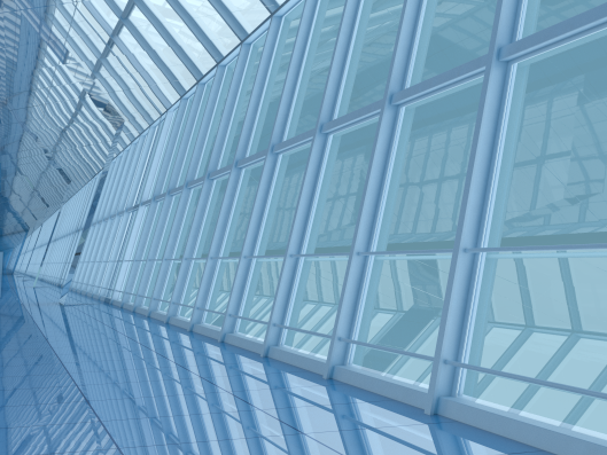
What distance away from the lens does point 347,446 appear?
17.9 ft

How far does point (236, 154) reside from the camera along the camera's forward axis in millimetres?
14305

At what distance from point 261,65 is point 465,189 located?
8.34 m

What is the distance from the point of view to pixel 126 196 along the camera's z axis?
2430 centimetres

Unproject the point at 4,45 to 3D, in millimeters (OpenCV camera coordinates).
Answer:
(-3943, -2322, 12568)

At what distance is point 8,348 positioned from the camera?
12.0 meters

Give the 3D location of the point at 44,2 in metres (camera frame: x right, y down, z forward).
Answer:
(-2.96, -2.48, 10.79)

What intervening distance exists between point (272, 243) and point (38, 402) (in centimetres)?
1801

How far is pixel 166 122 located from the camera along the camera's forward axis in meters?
24.1

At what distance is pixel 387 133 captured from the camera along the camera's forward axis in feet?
28.1

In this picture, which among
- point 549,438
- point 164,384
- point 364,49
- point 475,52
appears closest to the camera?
point 549,438

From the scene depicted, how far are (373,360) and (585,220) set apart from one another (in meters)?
14.6

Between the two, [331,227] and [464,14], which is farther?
[464,14]

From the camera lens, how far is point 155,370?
365 inches

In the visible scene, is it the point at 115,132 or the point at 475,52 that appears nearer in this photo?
the point at 115,132

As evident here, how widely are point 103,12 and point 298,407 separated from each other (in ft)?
22.2

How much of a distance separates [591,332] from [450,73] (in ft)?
111

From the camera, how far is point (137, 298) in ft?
65.1

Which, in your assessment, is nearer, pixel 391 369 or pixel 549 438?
pixel 549 438

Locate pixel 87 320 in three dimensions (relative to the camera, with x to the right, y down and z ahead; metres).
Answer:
(-3.64, 1.48, 17.37)

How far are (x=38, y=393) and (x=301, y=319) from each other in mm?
18016

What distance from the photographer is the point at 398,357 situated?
30.1 m

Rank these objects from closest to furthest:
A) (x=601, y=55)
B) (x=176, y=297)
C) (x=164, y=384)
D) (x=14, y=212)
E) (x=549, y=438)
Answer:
(x=549, y=438), (x=164, y=384), (x=176, y=297), (x=601, y=55), (x=14, y=212)
